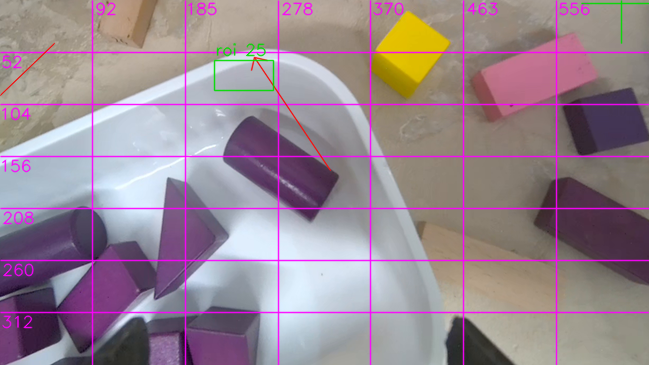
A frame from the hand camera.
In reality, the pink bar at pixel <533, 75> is 2.9 centimetres wide.
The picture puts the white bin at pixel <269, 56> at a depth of 16.8 centimetres.
